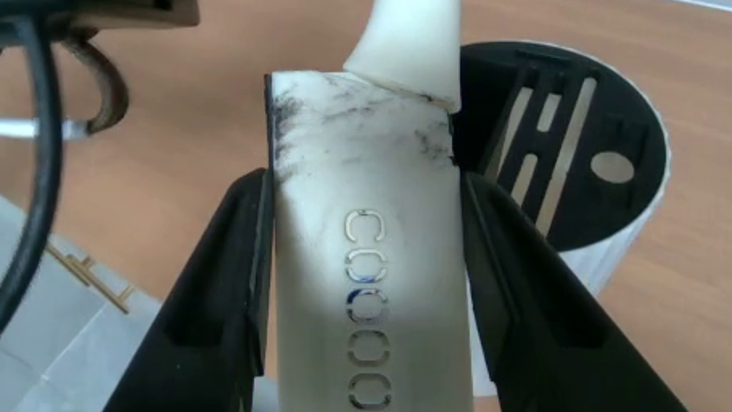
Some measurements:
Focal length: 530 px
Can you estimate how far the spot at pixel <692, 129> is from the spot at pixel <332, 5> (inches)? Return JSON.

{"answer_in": 17.9}

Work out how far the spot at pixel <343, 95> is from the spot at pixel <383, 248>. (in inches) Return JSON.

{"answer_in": 1.6}

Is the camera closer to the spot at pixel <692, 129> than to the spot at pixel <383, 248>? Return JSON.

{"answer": false}

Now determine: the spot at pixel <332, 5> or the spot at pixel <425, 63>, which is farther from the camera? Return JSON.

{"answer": "spot at pixel <332, 5>"}

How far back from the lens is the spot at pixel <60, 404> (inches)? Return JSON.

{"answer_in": 46.5}

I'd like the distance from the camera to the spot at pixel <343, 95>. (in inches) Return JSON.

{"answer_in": 5.3}

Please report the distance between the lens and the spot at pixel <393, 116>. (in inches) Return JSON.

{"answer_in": 5.3}

